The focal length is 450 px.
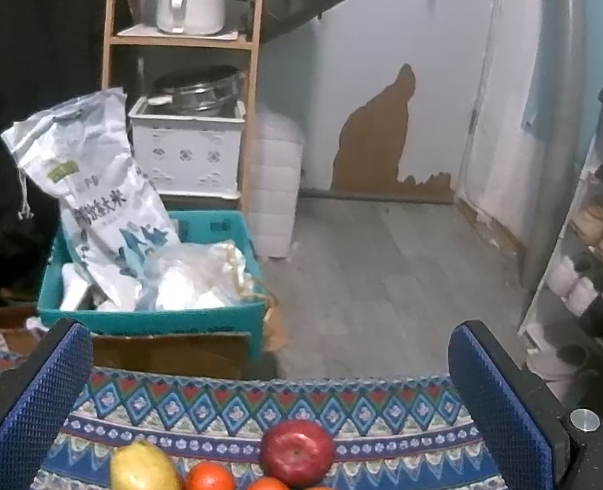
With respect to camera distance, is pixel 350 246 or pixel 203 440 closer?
pixel 203 440

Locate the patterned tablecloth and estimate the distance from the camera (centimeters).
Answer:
(161,407), 45.2 centimeters

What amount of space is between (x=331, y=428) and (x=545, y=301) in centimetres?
92.7

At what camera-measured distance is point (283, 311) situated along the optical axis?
1210 mm

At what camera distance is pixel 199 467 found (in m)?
0.378

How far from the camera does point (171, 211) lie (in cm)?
82.1

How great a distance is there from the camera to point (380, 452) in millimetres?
454

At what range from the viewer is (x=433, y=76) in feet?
5.360

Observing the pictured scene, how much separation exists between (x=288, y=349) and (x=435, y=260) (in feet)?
2.294

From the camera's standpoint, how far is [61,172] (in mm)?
586

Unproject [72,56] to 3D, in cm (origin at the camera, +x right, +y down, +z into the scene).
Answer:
(-41.8, -34.0, 68.8)

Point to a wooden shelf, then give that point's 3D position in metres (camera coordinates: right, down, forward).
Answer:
[183, 42], at (-0.218, -0.373, 0.747)

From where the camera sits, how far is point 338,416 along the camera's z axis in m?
0.478

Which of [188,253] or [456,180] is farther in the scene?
[456,180]

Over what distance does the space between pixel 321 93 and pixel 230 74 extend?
2.523 feet

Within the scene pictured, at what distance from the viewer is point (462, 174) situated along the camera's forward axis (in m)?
1.888

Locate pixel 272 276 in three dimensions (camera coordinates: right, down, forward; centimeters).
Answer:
(-8.7, 9.5, 133.8)

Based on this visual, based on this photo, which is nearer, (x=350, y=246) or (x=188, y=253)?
(x=188, y=253)

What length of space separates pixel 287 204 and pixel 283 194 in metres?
0.034

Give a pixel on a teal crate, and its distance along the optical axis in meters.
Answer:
[147,306], 0.649 meters
